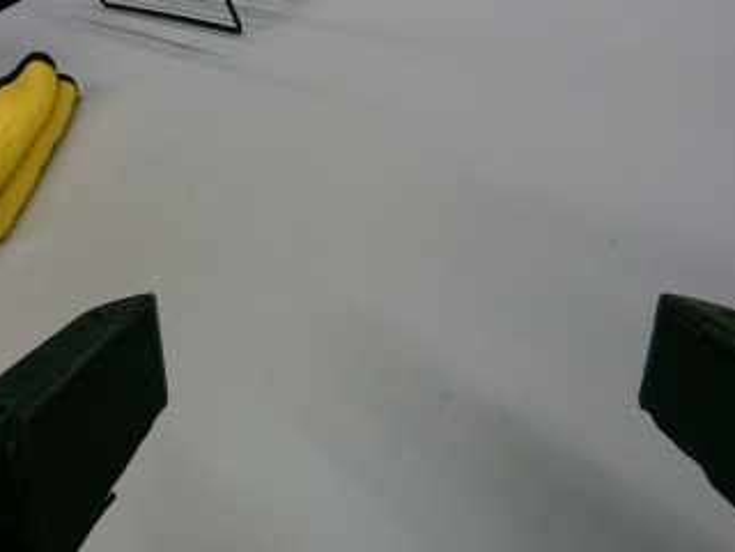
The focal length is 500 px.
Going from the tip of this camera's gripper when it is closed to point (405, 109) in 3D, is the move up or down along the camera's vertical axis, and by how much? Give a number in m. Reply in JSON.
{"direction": "up", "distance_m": 0.090}

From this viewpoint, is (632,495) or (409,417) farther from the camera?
(409,417)

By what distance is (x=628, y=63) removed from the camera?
237mm

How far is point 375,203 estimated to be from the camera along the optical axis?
21.2 cm

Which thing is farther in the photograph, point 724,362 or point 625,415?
point 625,415

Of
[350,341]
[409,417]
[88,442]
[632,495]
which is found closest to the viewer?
[88,442]

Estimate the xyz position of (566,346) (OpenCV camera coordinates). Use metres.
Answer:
(0.061, 0.022, 0.155)

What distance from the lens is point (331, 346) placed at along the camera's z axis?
171 millimetres

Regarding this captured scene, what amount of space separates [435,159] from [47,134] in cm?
23.2

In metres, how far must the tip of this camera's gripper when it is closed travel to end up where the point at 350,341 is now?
0.062

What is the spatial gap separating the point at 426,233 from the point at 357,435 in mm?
83

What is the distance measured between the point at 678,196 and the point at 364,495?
5.95 inches

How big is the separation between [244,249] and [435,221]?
3.15 inches

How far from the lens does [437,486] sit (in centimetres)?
13.7

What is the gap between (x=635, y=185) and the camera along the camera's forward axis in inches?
7.47

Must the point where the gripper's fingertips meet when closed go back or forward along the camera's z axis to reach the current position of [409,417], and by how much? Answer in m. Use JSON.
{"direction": "forward", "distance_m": 0.038}

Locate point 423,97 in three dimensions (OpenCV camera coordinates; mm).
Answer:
(28, -90, 252)

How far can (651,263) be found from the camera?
0.167 m

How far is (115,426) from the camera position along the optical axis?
3.01 inches

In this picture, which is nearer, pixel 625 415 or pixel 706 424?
pixel 706 424

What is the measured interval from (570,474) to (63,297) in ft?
0.685

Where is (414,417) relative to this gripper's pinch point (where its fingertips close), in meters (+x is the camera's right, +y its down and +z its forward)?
(0.008, 0.036, 0.037)

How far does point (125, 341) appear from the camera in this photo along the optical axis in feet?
0.265

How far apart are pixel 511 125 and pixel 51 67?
0.283m

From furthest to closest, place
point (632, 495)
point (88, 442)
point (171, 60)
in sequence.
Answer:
point (171, 60), point (632, 495), point (88, 442)

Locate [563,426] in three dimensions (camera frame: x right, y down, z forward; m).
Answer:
(0.055, 0.042, 0.140)

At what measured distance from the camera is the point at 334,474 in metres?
0.144
